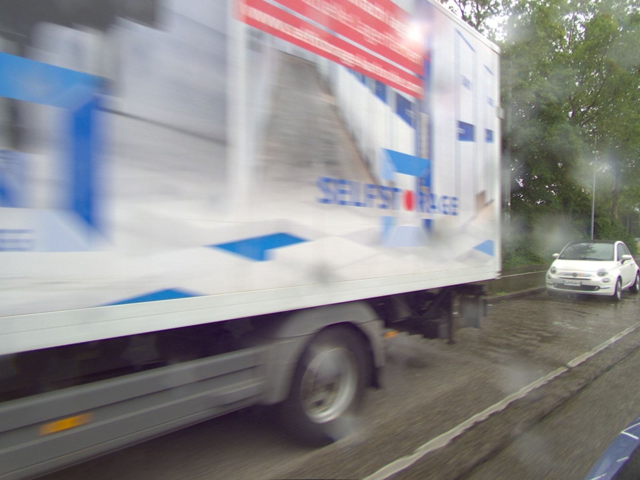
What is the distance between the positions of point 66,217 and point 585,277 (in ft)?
37.7

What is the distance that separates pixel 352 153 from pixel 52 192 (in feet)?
6.43

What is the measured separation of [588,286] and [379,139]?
31.2ft

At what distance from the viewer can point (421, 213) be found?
11.9 ft

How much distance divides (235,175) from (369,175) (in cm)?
122

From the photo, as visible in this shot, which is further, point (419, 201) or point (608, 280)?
point (608, 280)

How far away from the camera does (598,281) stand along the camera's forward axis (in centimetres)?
996

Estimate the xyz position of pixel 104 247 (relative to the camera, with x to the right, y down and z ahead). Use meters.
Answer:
(-1.00, 0.03, 1.84)

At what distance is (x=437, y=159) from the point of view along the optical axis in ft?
12.5

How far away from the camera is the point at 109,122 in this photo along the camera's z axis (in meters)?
1.86

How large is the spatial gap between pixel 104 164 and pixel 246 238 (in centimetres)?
85

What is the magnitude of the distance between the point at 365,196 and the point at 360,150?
0.35 meters

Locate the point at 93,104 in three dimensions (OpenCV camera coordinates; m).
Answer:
(-1.03, -0.59, 1.79)

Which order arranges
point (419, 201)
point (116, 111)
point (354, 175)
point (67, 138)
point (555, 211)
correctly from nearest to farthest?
point (67, 138)
point (116, 111)
point (354, 175)
point (419, 201)
point (555, 211)

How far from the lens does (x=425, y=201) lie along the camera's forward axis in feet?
12.1

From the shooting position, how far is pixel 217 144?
225 cm

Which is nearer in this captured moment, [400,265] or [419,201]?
[400,265]

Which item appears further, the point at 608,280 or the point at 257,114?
the point at 608,280

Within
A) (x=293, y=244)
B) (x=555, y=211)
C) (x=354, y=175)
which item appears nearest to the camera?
(x=293, y=244)

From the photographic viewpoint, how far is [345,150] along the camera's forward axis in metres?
2.98

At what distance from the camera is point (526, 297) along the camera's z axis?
10.5 m

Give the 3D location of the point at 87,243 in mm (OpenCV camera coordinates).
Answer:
(-1055, 14, 1788)

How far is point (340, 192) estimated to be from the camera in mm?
2939
